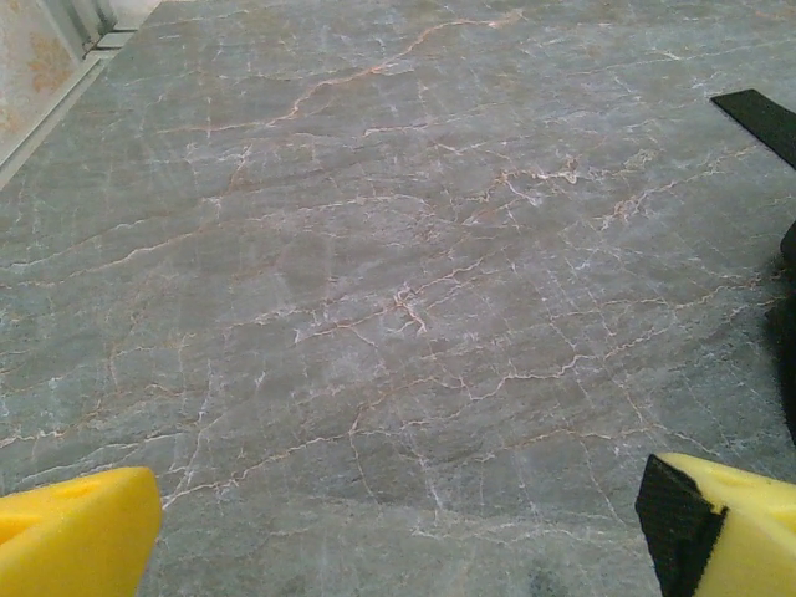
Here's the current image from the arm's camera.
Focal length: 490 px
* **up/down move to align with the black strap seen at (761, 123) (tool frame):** Up: 0.045 m
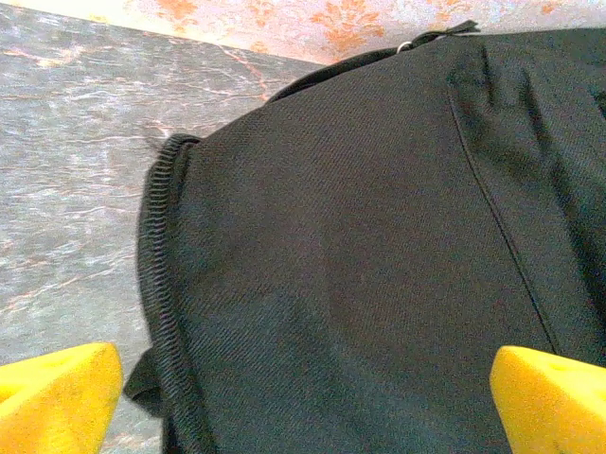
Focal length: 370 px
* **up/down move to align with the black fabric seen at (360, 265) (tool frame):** Up: 0.003 m
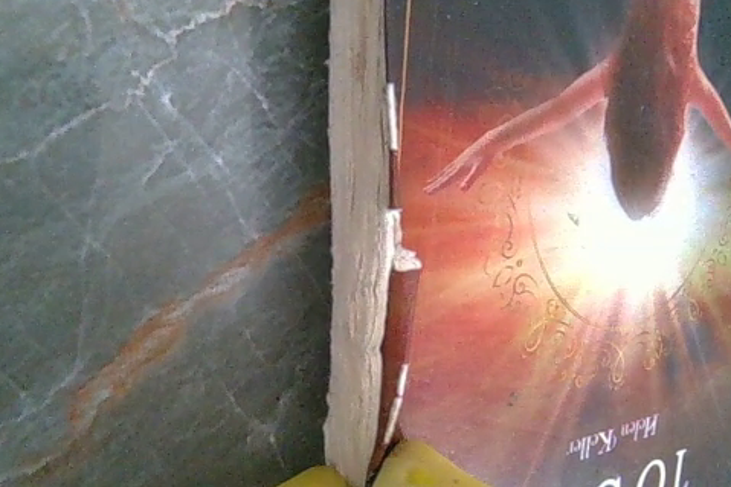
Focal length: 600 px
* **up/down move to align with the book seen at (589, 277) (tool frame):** Up: 0.021 m
